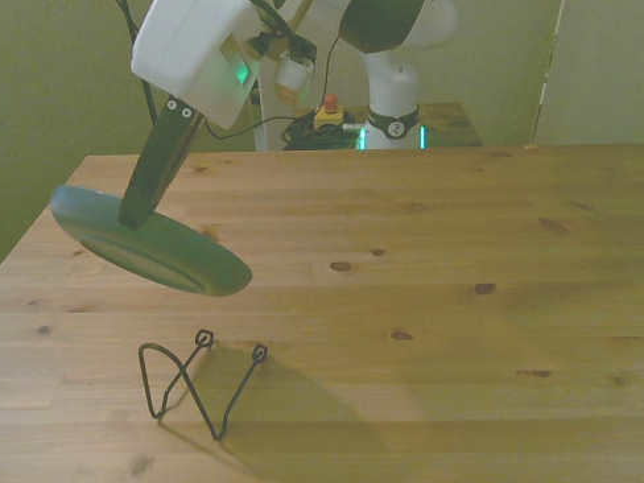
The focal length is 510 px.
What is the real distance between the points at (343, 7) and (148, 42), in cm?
21.4
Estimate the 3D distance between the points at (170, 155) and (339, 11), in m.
0.200
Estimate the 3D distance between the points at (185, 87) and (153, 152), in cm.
8.1
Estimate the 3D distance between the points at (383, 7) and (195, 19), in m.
0.202
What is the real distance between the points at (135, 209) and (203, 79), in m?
0.120
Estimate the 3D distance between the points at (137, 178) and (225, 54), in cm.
11.4
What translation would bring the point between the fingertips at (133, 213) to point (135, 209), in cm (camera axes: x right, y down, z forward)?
0.4, -0.3, -0.8
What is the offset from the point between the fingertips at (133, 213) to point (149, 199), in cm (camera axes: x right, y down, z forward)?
1.5, -1.0, -1.0
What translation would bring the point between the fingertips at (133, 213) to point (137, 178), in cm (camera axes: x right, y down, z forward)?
0.7, -2.6, -1.2
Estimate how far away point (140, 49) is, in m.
0.290
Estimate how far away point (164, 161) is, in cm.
37.3
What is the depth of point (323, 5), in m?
0.454
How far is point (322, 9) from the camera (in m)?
0.459
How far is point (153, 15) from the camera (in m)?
0.289
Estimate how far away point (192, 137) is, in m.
0.394
